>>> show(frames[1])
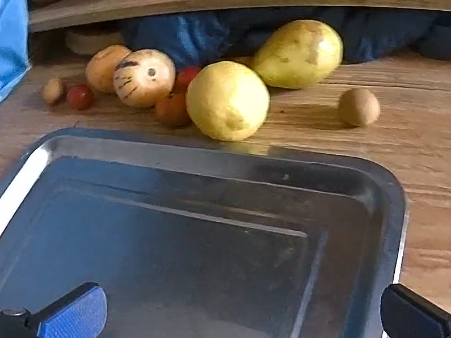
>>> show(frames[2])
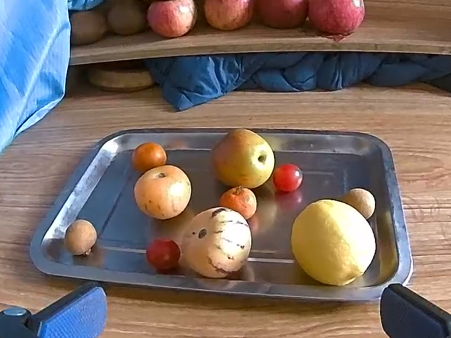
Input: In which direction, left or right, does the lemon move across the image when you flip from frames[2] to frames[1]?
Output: left
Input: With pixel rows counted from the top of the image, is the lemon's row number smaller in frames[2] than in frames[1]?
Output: no
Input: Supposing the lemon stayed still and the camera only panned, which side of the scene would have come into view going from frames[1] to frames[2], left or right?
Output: left
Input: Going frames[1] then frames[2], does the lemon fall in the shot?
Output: yes
